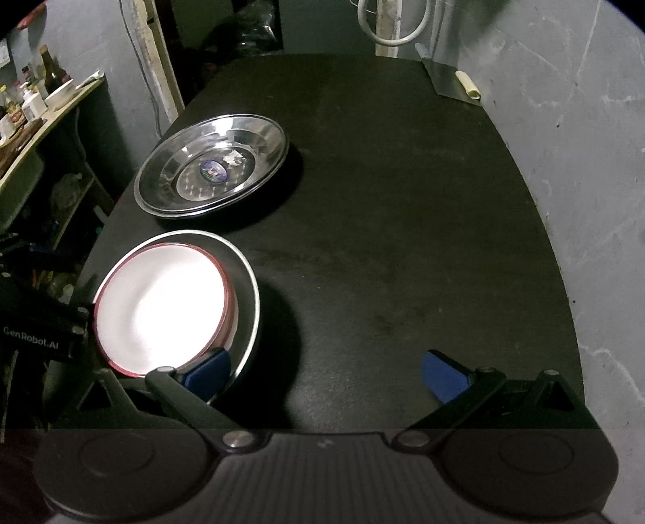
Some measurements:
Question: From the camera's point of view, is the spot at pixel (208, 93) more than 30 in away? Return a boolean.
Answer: false

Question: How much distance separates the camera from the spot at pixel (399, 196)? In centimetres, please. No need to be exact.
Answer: approximately 26 cm

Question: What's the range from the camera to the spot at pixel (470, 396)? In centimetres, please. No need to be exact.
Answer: approximately 7 cm

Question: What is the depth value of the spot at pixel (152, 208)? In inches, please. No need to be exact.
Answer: approximately 9 in

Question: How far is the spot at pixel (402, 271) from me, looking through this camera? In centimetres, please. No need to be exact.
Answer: approximately 22 cm

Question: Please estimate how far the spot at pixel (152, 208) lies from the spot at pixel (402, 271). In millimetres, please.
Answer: approximately 217 mm

